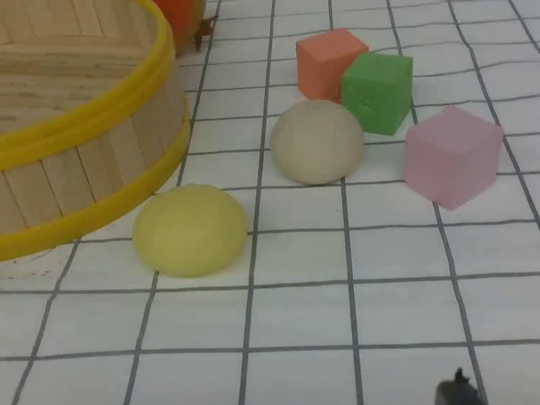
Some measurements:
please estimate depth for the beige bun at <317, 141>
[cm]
about 36.2 centimeters
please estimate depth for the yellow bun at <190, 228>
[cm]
about 31.6 centimeters
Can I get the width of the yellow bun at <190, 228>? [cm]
about 5.8 centimeters
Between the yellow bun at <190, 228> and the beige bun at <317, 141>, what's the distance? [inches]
about 3.7 inches
